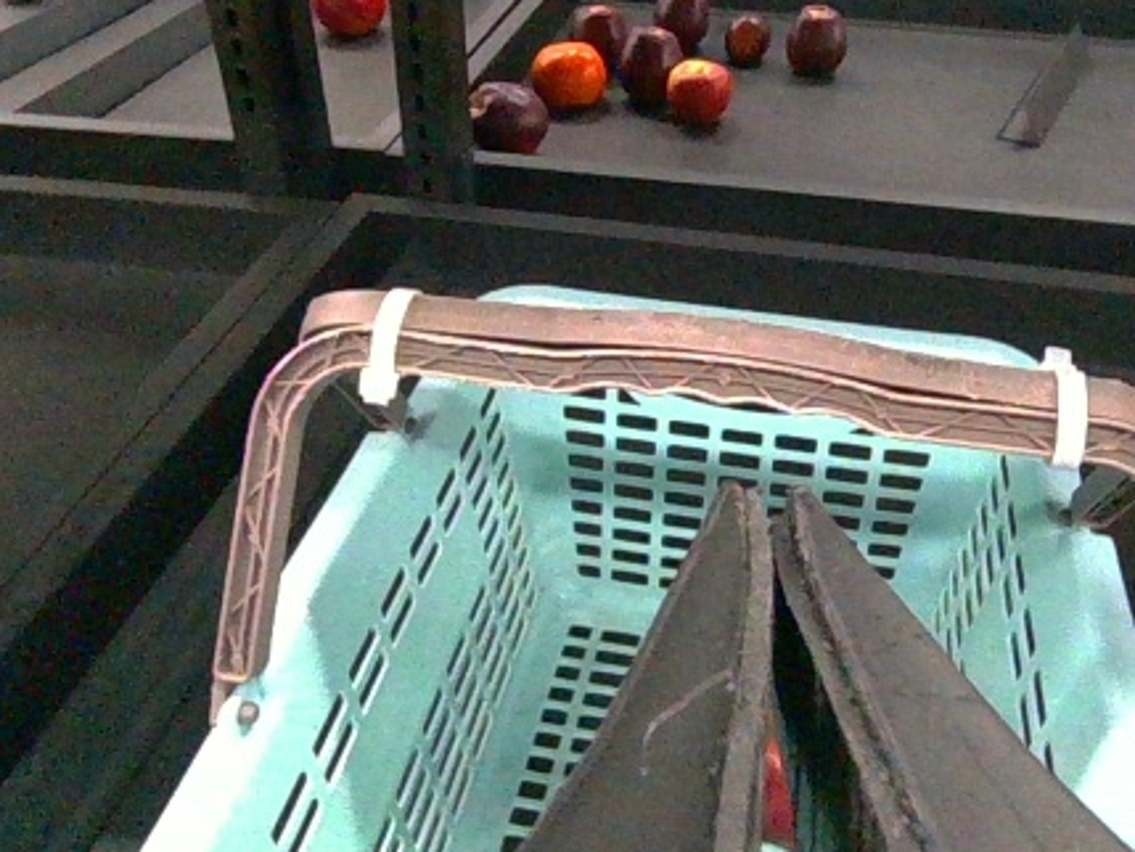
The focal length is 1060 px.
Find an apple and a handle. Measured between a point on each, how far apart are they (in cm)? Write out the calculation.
Apple: pixel (699, 88), depth ≈ 121.7 cm
Handle: pixel (892, 392), depth ≈ 30.3 cm
Gap in the image plane ≈ 26.6 cm
Depth gap = 121.7 - 30.3 = 91.4 cm
Straight-line distance = √(gap in the image plane² + depth gap²) = √(26.6² + 91.4²) = 95.2 cm
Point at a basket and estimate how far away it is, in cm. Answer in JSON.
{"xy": [474, 583], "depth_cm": 49.6}
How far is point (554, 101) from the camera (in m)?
1.26
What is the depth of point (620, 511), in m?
0.56
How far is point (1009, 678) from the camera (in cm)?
41.5
